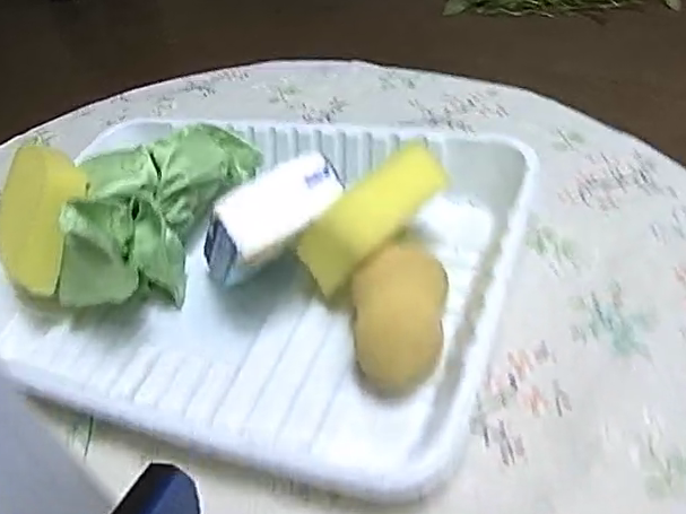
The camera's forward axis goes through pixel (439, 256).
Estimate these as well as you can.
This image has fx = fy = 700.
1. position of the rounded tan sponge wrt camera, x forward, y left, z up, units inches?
10.0, 0.6, -0.7
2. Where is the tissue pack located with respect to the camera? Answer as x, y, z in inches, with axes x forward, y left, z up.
10.4, 2.6, 1.0
